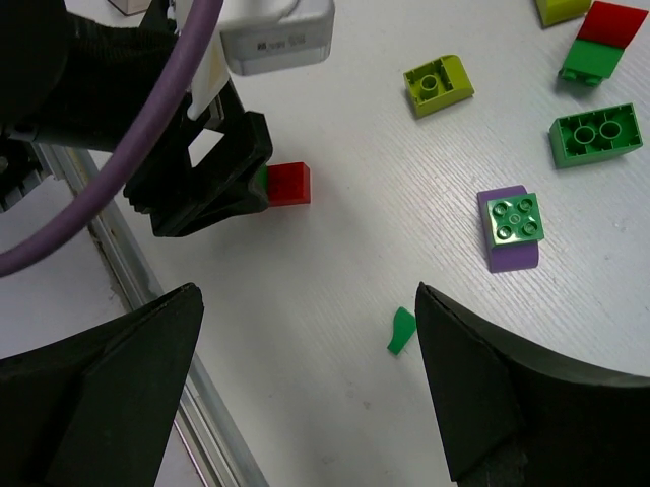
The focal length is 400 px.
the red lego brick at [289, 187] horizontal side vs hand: left
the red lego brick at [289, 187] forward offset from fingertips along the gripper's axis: 16.8 cm
